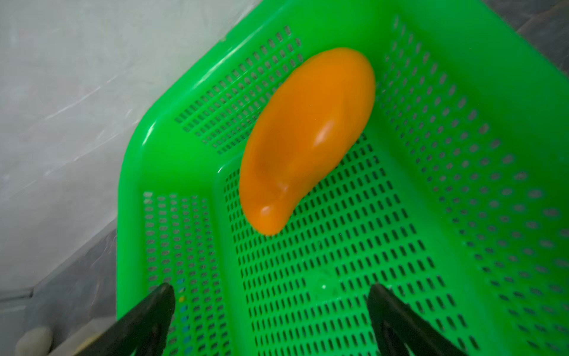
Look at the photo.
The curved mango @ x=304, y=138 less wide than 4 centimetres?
no

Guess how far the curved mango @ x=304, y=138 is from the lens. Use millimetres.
I'd say 137 millimetres.

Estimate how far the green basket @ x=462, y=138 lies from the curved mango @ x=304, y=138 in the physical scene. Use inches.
It's about 3.5 inches.

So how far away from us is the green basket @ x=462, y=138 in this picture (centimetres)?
Its depth is about 11.0 centimetres.

